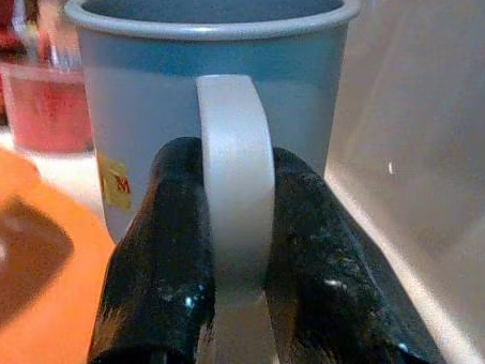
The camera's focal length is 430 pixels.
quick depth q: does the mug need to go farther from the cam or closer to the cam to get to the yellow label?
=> Farther
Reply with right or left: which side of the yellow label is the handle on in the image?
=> Right
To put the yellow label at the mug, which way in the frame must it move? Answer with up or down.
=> Up
